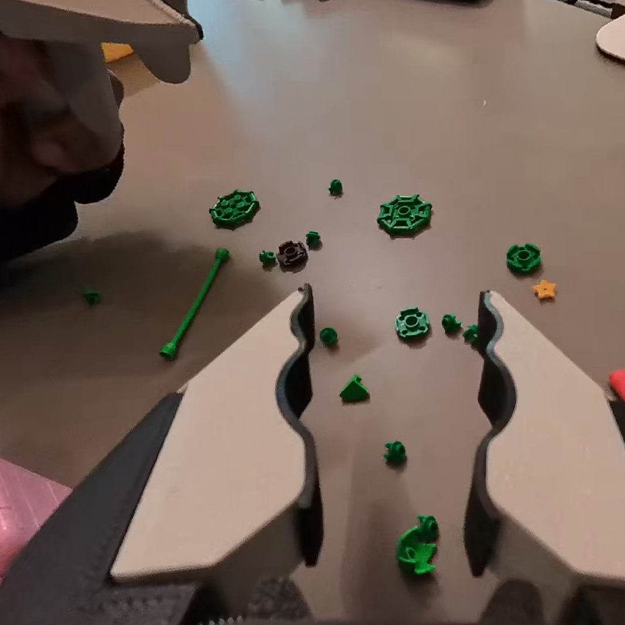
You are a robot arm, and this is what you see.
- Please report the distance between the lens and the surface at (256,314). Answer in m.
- around 0.244m
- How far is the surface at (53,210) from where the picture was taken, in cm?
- around 28.9cm
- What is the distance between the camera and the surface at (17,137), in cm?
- around 24.6cm
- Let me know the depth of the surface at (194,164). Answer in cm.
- around 34.5cm
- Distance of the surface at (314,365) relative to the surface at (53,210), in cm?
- around 17.4cm
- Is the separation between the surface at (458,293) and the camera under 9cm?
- nope
